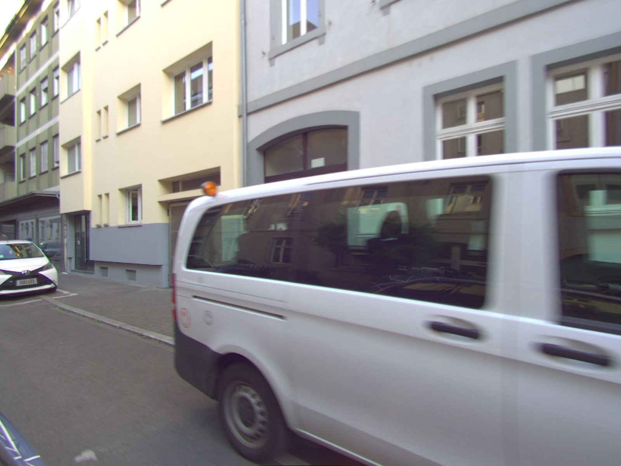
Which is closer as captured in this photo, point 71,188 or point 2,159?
point 71,188

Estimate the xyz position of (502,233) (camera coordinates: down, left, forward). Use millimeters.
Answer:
(3, -799, 1615)

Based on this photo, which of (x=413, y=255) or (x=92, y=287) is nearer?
(x=413, y=255)

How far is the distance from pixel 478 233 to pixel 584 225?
0.40m

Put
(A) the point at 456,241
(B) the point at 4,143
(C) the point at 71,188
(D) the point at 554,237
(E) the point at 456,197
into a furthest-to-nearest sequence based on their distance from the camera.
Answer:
(B) the point at 4,143
(C) the point at 71,188
(E) the point at 456,197
(A) the point at 456,241
(D) the point at 554,237

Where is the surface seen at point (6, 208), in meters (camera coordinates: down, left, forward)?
(-1.24, 15.97, 20.23)

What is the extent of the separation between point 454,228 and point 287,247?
99 cm

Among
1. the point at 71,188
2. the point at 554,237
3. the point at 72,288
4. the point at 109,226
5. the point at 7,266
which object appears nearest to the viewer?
the point at 554,237

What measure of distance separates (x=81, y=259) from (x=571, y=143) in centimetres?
1693

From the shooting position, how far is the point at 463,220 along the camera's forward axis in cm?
171

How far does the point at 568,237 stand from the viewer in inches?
55.8

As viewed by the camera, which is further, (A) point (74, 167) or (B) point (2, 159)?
(B) point (2, 159)

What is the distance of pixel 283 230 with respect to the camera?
94.3 inches

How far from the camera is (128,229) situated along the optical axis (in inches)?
466

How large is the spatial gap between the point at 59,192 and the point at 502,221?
17.5 m

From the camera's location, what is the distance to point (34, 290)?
982 cm

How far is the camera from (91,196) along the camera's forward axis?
13.8 m

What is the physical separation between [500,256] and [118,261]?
12537 mm

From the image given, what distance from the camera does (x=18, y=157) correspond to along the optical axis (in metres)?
20.9

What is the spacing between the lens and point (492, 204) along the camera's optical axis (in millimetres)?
1652

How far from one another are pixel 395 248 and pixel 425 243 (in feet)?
0.49

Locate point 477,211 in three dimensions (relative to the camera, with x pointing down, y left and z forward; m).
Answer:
(-0.09, -0.74, 1.71)

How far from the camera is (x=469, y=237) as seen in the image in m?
1.71
